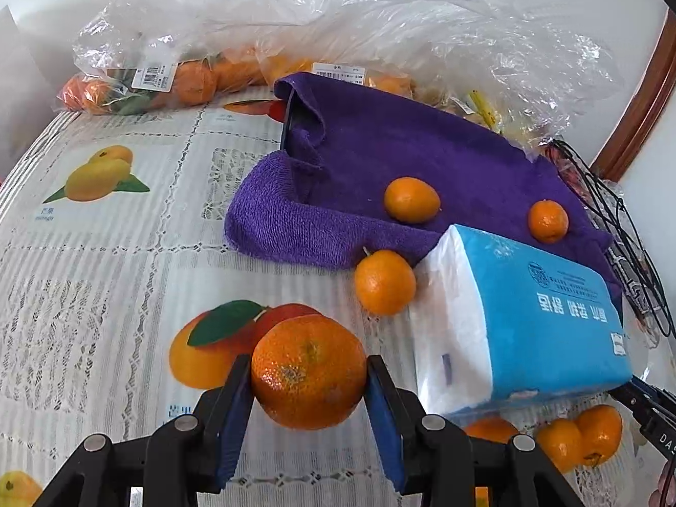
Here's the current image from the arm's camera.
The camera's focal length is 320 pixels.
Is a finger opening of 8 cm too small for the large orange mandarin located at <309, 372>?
No
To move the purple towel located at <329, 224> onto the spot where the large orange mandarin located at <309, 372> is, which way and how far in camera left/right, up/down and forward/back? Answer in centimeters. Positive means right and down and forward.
[-1.0, 5.7, -5.5]
